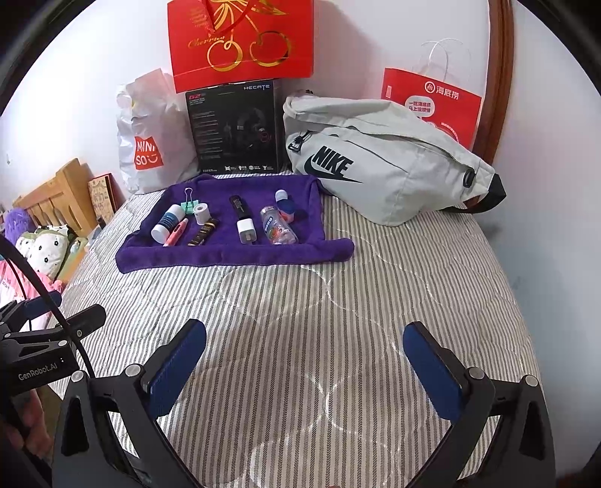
| camera-to-spot at pixel (339, 191) distance | 41.9 centimetres |
| camera-to-spot at pixel (354, 173) distance | 37.3 centimetres |
| camera-to-spot at pixel (323, 445) distance | 17.3 centimetres |
| camera-to-spot at pixel (452, 278) distance | 31.6 centimetres |
